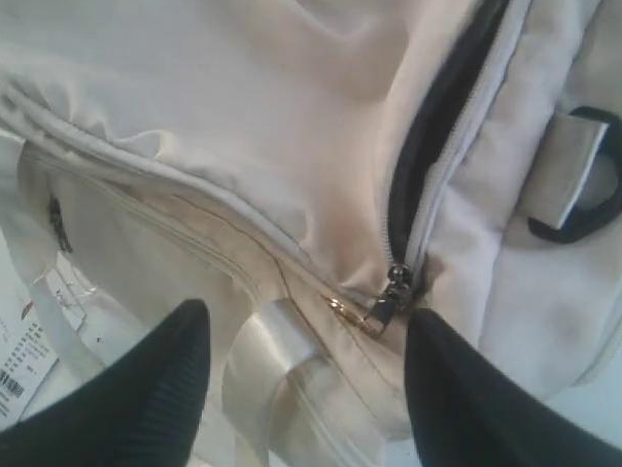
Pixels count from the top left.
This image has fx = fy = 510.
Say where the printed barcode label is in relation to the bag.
next to the bag, on its left

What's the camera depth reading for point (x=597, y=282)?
7.7 inches

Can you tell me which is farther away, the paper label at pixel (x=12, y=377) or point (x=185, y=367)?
the paper label at pixel (x=12, y=377)

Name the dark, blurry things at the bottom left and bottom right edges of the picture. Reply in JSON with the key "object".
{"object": "gripper fingers"}

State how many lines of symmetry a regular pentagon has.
A regular pentagon has five lines of symmetry.

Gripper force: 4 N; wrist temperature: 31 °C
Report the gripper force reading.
4 N

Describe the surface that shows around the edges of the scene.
a plain, pale surface

